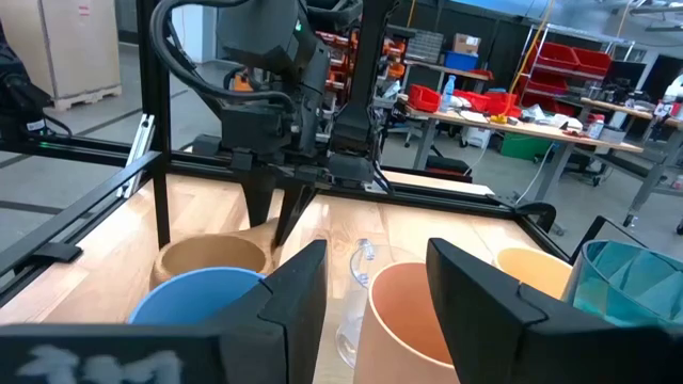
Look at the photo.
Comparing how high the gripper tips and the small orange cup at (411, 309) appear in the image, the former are higher.
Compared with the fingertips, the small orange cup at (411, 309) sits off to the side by 33 millimeters right.
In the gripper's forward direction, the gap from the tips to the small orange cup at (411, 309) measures 84 millimeters.
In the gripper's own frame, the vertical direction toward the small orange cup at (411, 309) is down.
